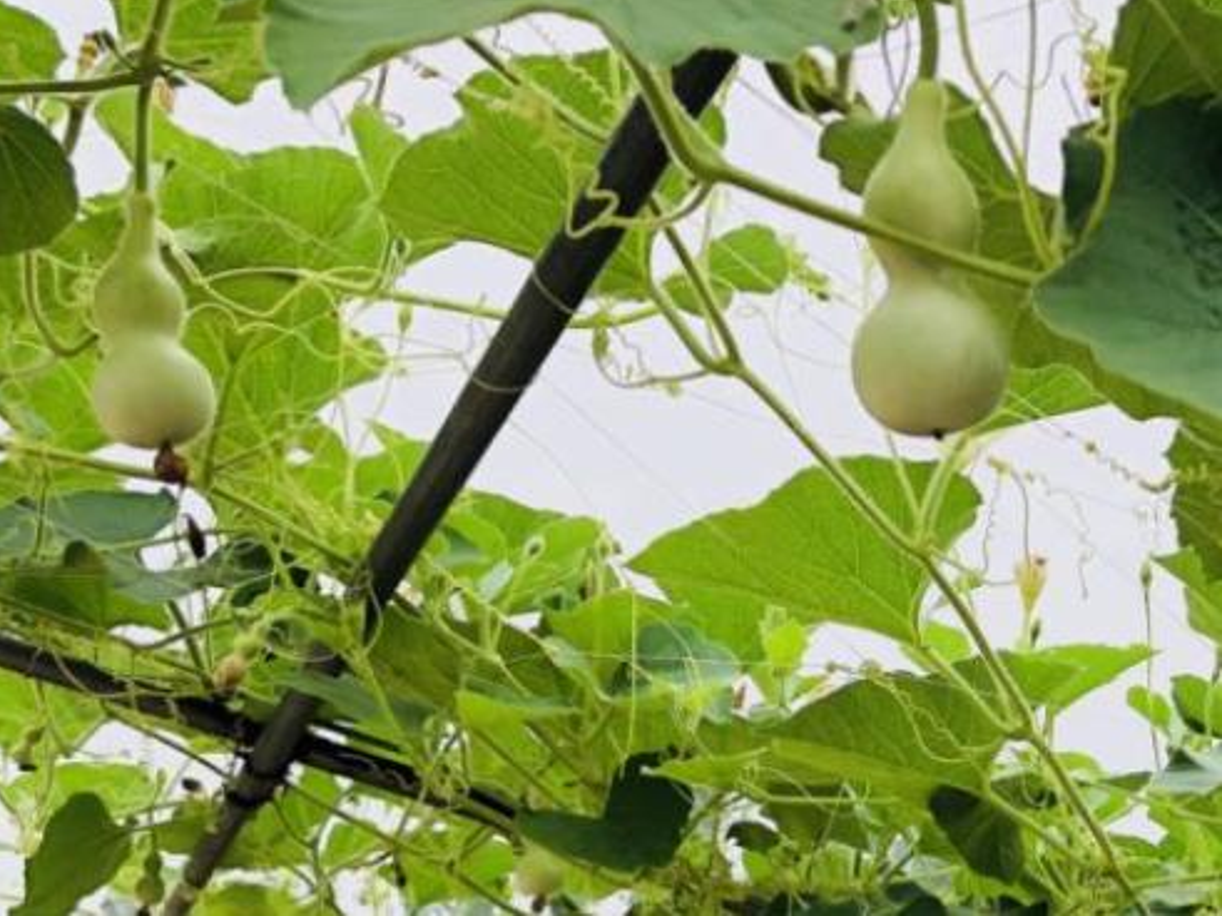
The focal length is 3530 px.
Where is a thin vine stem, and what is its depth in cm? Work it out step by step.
Position in the image: (795, 200)
Opposite edges: (625, 56), (1029, 285)
Size in the image = sqrt((1029 - 625)**2 + (285 - 56)**2) = 464 px
Actual size ~ 16.3 cm
Depth = focal length * actual size / size in the image = 3530 * 16.3 / 464 = 124.0 cm
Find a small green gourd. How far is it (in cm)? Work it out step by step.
Position in the image: (927, 297)
Opposite edges: (919, 80), (934, 436)
Size in the image = sqrt((934 - 919)**2 + (436 - 80)**2) = 356 px
Actual size ~ 12.1 cm
Depth = focal length * actual size / size in the image = 3530 * 12.1 / 356 = 120.0 cm
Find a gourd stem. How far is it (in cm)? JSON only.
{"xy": [922, 1], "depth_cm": 123.6}
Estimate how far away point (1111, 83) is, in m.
1.351
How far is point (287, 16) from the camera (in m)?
1.124
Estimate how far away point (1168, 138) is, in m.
1.311
